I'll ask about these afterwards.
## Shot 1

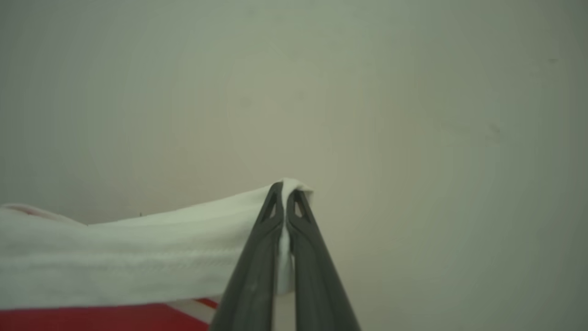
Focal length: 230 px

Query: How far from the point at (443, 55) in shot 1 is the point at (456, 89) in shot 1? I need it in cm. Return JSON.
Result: {"value_cm": 4.9}
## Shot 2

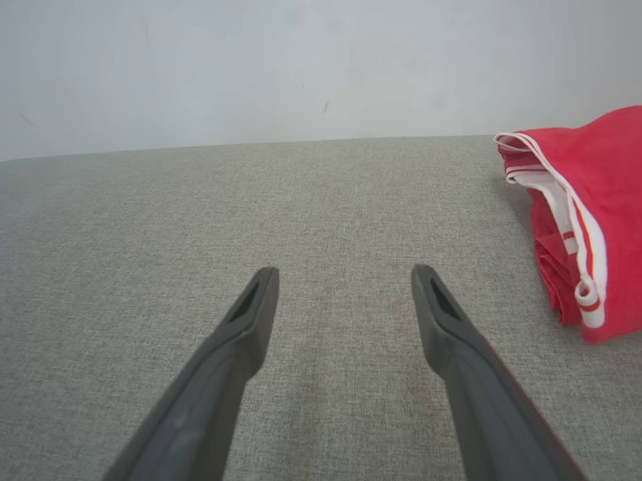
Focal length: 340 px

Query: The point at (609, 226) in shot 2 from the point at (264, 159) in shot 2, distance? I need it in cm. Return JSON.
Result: {"value_cm": 29.4}
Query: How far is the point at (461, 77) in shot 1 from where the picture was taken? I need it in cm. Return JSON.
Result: {"value_cm": 28.9}
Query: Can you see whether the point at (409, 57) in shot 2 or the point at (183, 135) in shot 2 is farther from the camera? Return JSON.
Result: {"value": "point at (183, 135) in shot 2"}
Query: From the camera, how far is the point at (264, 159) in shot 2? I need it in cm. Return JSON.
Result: {"value_cm": 35.3}
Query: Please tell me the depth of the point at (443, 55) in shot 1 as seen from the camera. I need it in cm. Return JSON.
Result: {"value_cm": 29.2}
